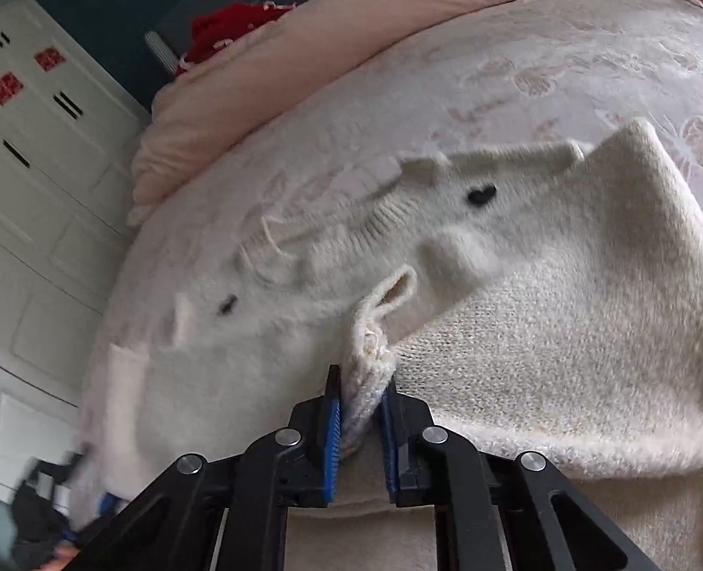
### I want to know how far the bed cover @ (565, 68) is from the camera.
about 0.21 m

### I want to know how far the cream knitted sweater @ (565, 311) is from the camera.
about 0.11 m

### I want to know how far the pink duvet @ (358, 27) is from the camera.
about 0.48 m

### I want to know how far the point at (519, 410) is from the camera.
about 0.10 m

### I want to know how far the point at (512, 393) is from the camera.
about 0.10 m

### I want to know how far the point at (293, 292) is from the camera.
about 0.23 m

